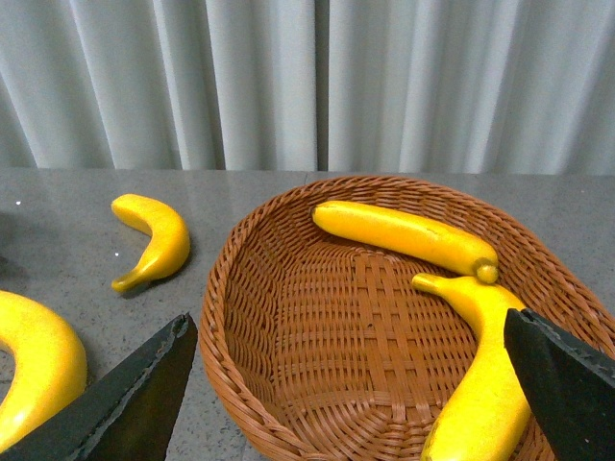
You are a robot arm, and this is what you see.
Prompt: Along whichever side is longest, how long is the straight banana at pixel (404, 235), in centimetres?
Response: about 17.7 centimetres

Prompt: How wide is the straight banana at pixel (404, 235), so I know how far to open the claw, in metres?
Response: about 0.039 metres

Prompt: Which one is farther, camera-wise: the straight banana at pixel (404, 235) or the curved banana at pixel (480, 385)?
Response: the straight banana

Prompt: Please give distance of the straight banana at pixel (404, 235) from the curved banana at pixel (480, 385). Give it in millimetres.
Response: about 174 millimetres

